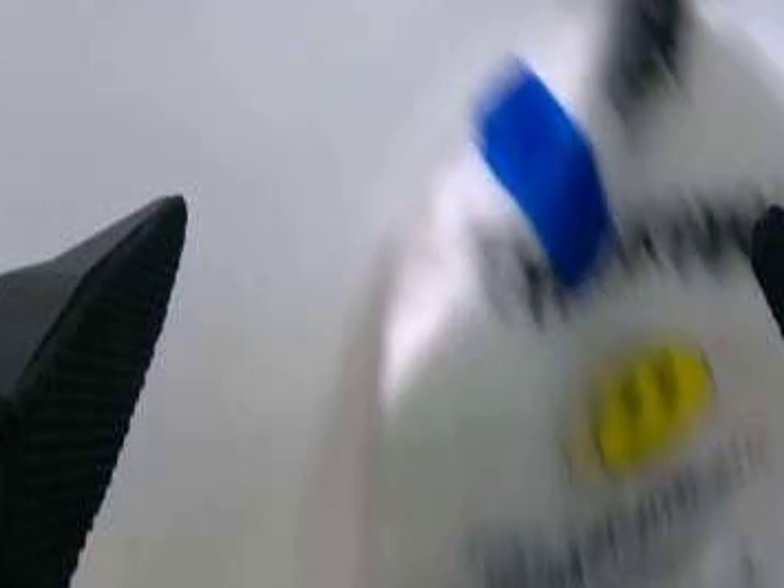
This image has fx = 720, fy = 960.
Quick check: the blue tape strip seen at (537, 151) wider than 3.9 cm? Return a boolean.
true
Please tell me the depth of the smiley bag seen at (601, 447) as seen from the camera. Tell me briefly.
Close to 44.4 cm.
